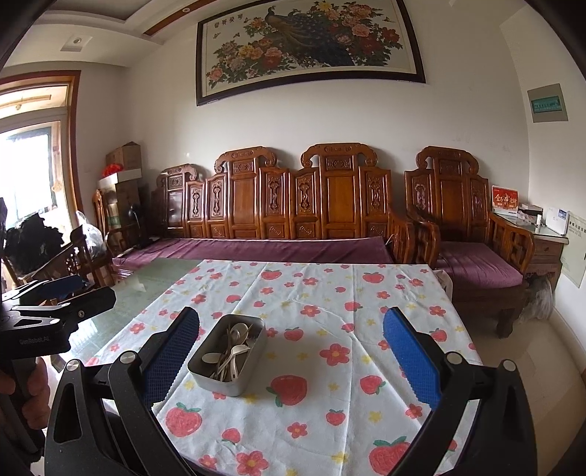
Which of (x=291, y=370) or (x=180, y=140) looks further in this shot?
(x=180, y=140)

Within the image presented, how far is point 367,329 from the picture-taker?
0.528m

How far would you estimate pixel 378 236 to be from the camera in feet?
4.695

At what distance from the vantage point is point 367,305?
0.626m

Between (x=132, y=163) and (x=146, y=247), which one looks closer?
(x=146, y=247)

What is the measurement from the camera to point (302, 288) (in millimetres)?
752

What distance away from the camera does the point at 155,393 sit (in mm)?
61

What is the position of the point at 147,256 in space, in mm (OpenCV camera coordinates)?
(-1084, 130, 1439)

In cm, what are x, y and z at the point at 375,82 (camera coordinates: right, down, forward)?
(57.8, -109.9, 125.0)

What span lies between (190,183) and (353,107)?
1.436 meters

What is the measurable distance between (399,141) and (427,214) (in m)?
0.535

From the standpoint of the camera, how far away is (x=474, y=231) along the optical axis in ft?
4.032

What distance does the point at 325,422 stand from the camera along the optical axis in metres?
0.300

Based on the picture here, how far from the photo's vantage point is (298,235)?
157.9 cm

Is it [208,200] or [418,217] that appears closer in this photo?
[418,217]

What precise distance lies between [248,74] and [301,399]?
1938 mm

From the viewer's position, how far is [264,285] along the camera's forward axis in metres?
0.787

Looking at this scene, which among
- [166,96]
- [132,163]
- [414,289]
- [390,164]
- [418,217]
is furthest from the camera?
[132,163]

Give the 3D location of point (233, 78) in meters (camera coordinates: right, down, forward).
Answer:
(-0.470, -1.276, 1.441)

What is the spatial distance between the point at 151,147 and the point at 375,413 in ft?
8.244

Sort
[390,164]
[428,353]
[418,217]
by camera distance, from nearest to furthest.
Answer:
[428,353]
[418,217]
[390,164]

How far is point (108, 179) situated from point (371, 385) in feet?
7.852

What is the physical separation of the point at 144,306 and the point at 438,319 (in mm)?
962
